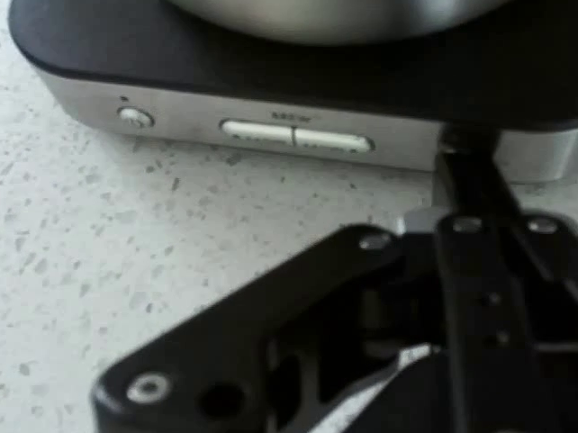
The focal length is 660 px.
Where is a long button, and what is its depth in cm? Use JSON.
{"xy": [255, 131], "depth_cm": 17.1}
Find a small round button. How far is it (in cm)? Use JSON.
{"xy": [131, 115], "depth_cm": 17.7}
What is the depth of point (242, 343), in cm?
9.3
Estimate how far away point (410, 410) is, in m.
0.084
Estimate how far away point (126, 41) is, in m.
0.173
